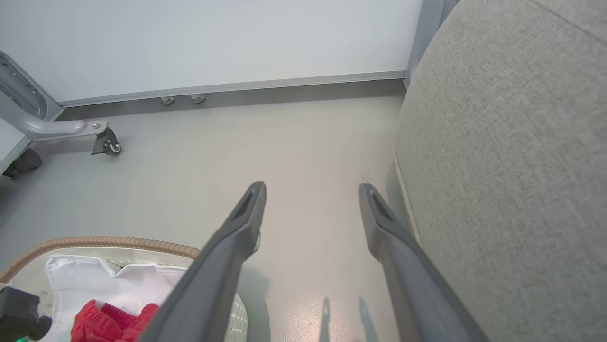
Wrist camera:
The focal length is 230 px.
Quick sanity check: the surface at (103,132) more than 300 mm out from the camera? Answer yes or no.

Yes

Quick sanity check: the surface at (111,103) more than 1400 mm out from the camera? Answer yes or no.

No

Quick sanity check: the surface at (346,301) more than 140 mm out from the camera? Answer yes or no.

Yes

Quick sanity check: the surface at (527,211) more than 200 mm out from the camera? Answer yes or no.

No

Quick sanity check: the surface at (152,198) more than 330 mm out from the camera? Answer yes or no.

Yes

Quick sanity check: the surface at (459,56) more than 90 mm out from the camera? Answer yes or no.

Yes

